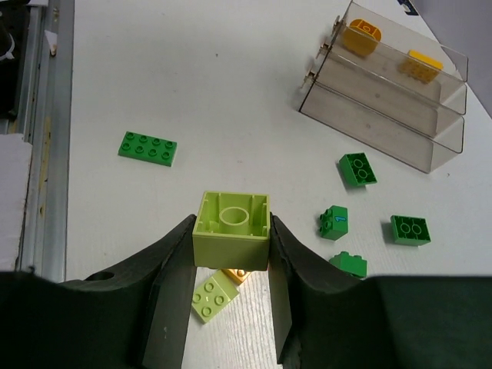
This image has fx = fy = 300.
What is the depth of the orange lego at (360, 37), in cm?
52.1
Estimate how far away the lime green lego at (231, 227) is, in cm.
14.0
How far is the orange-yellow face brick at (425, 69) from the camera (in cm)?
50.0
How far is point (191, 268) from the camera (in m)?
0.13
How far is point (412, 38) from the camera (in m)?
0.53
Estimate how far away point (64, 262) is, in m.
0.30
